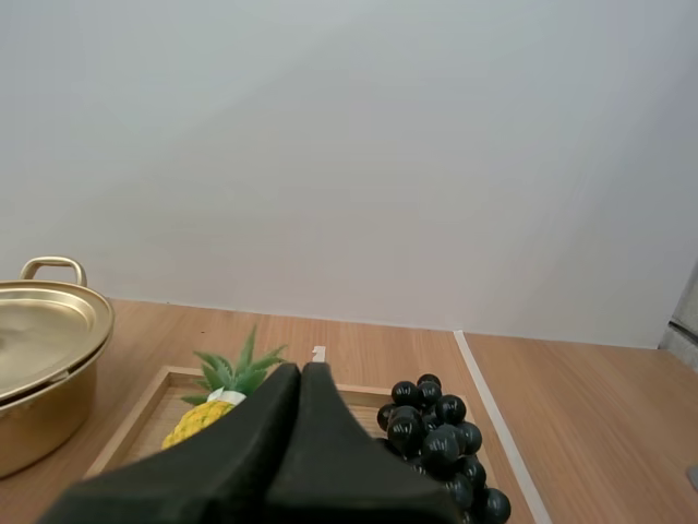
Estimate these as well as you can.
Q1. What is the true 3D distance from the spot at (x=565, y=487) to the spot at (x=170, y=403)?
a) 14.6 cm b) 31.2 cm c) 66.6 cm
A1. b

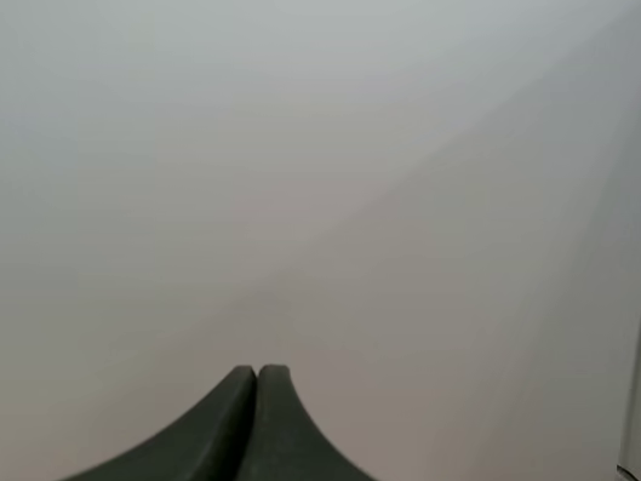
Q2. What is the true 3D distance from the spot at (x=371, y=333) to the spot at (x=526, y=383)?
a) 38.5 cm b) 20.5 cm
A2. b

